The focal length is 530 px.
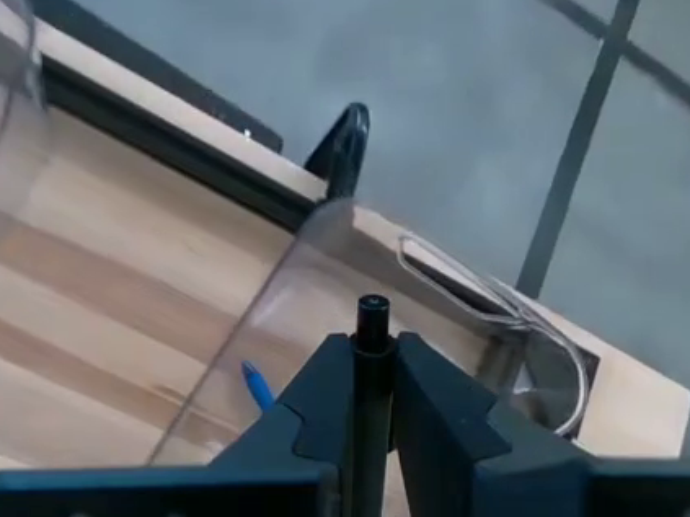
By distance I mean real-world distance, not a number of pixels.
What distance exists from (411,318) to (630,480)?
1.095ft

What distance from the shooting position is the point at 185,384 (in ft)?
1.018

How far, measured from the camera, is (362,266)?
1.183 ft

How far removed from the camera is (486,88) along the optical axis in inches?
54.69

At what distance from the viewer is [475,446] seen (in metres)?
0.064

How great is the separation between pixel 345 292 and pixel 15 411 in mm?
204

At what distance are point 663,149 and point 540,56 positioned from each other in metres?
0.470

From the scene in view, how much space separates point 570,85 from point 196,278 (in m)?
1.457

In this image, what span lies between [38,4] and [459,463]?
386 mm

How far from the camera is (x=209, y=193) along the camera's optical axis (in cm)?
33.4

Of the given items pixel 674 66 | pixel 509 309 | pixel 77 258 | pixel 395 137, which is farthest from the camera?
pixel 674 66

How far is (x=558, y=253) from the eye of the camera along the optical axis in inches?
54.31

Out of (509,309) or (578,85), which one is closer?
(509,309)

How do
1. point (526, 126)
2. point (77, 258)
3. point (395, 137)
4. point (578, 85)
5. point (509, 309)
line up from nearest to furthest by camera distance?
1. point (77, 258)
2. point (509, 309)
3. point (395, 137)
4. point (526, 126)
5. point (578, 85)

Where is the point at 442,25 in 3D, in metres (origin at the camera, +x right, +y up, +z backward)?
(0.252, 0.603, -1.380)

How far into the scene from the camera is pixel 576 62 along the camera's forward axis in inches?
59.78

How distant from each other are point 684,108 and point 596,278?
67.2cm

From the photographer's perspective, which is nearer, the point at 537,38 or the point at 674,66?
the point at 537,38

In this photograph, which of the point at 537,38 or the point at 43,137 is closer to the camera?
the point at 43,137

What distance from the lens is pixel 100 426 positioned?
291 mm

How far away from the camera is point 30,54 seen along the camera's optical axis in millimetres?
310

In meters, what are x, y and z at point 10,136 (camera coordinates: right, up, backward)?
(-0.196, 0.072, -0.300)

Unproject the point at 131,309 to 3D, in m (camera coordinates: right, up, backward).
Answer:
(-0.127, -0.030, -0.307)
